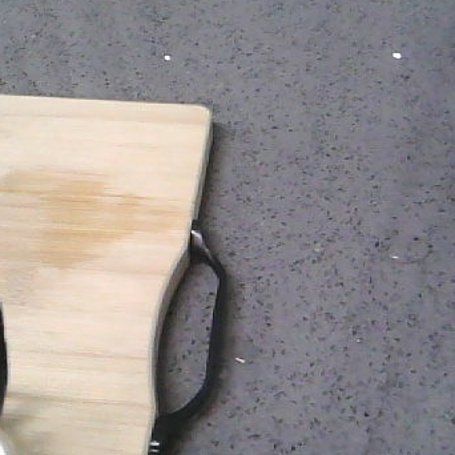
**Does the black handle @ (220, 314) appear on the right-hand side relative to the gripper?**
No.

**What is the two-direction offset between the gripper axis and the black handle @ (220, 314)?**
Left 1.1 cm, down 9.9 cm.

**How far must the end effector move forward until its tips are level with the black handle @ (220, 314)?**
15.5 cm.

